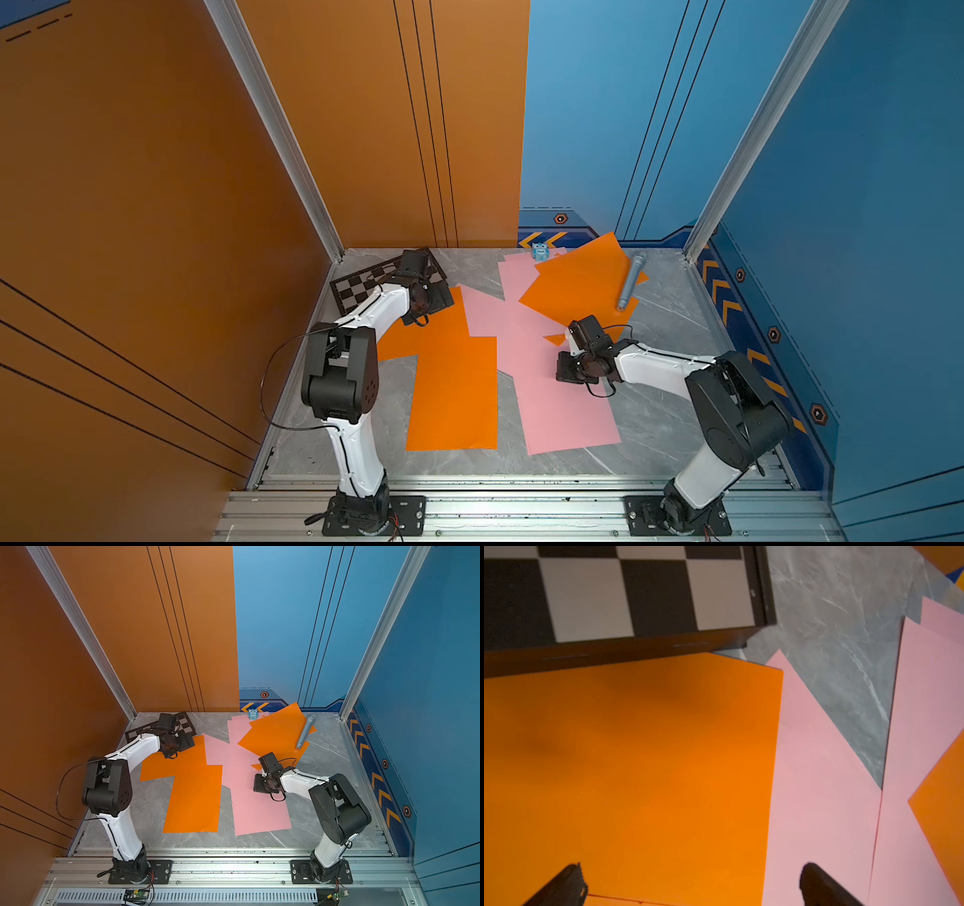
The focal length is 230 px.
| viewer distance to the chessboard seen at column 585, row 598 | 10.8 centimeters. |
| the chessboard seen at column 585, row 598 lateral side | Left. |
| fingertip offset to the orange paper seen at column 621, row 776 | Left by 4.7 centimeters, up by 0.4 centimeters and forward by 6.4 centimeters. |
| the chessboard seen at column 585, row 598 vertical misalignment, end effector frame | Up by 9.8 centimeters. |
